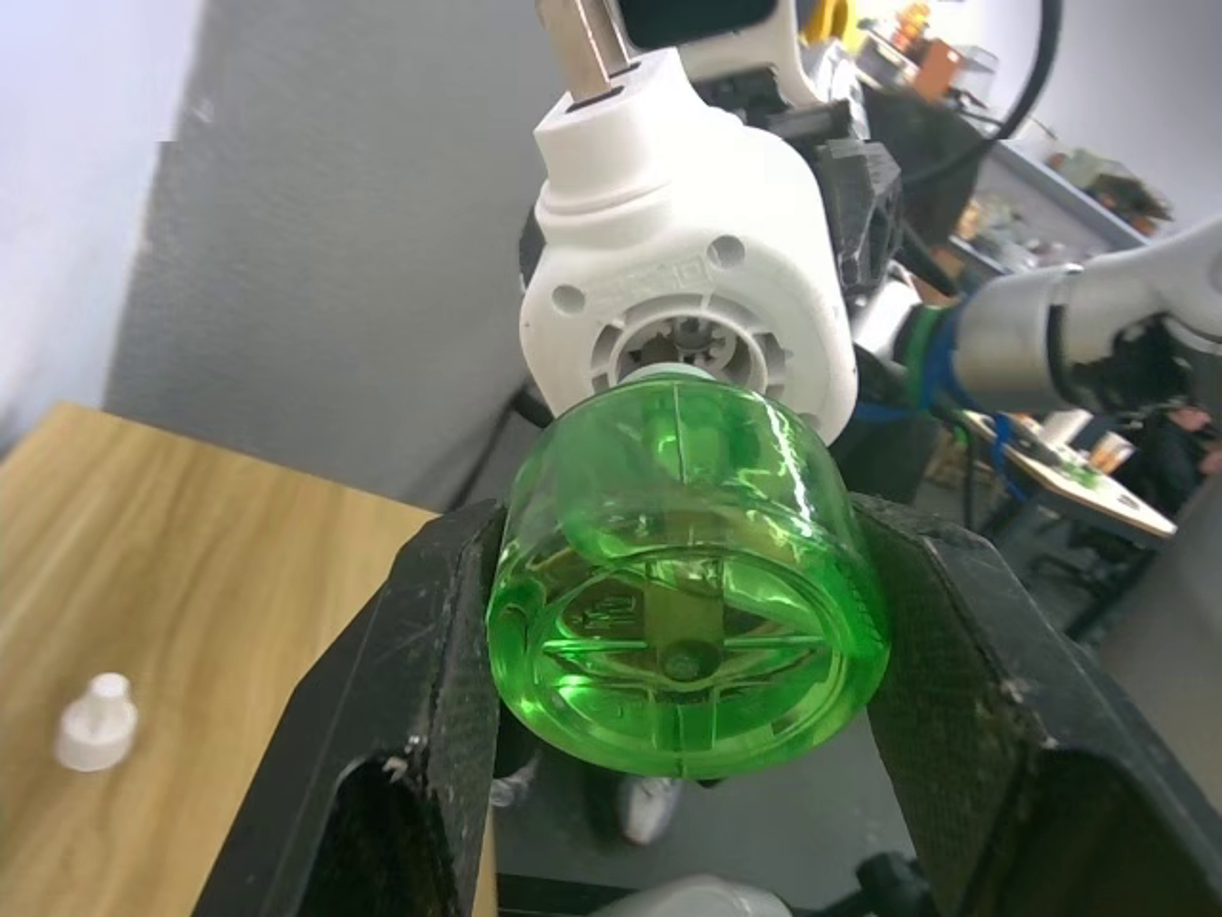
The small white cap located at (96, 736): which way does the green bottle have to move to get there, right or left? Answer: Left
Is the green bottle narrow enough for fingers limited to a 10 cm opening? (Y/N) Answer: Y
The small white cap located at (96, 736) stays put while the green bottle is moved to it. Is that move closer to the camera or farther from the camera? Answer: Farther
